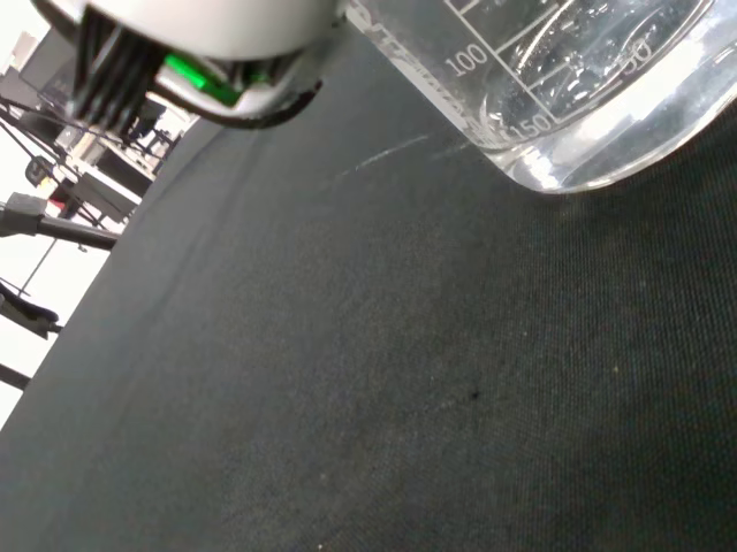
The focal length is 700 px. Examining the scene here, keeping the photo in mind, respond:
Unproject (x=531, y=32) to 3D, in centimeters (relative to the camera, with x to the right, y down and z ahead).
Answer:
(2.5, -3.9, 11.3)

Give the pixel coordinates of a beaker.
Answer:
(577, 104)

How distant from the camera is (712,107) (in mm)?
119

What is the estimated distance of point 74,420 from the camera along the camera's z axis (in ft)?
1.148

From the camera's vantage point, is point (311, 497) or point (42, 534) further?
point (42, 534)

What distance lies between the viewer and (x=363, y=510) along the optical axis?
5.20 inches

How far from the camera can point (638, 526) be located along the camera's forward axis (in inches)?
3.47

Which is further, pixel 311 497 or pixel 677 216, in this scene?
pixel 311 497

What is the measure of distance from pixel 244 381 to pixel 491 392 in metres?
0.107

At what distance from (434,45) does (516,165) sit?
0.030 metres

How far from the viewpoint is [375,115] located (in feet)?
0.878

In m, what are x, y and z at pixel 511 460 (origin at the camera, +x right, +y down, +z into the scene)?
(0.022, 0.029, 0.111)

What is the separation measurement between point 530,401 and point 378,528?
0.119 feet

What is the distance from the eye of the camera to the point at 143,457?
24.2 centimetres

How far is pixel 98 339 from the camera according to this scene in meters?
0.422

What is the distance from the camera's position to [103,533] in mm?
229

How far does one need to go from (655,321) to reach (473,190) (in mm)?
75

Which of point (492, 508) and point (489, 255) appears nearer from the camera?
point (492, 508)
